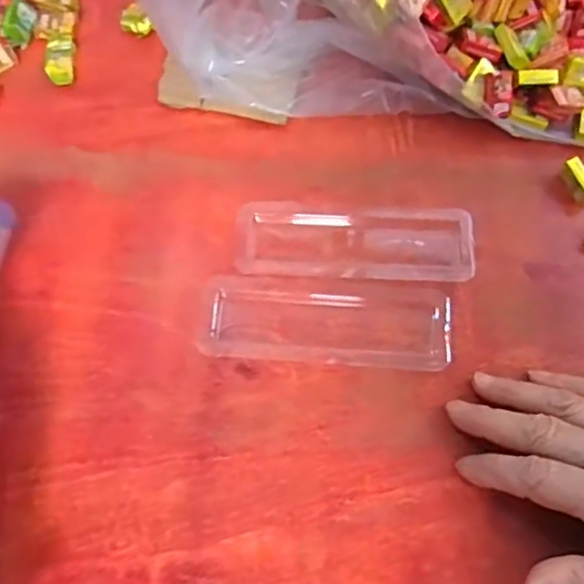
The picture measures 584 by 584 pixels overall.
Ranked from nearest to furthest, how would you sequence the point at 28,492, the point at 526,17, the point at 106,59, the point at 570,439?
the point at 570,439
the point at 28,492
the point at 526,17
the point at 106,59

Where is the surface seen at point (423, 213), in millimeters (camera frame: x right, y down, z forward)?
(80, -47, 369)

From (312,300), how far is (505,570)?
174mm

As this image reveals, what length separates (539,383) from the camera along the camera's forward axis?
324 millimetres

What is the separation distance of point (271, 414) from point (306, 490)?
0.044 meters

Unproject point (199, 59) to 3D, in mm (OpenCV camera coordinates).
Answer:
(-53, -135, 364)

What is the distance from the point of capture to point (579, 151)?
0.378 m

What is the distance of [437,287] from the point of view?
0.354 m

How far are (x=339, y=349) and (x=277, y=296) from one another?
48 mm

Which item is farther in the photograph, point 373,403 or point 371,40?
point 371,40

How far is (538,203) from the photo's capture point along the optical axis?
37.5cm

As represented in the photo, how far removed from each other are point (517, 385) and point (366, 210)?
0.136m

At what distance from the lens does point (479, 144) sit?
15.43 inches

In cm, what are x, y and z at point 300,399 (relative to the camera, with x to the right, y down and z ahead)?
(0.5, 5.9, 34.1)

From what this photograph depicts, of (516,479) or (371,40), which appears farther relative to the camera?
(371,40)

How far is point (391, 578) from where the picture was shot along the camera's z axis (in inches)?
12.15

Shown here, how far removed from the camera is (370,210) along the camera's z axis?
1.229 feet

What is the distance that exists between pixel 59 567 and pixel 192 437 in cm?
8.7

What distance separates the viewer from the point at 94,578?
0.313m

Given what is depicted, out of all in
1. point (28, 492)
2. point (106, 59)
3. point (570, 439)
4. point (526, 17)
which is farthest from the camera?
point (106, 59)

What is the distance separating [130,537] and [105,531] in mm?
13

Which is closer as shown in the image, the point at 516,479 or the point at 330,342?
the point at 516,479

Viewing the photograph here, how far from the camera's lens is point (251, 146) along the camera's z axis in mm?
392
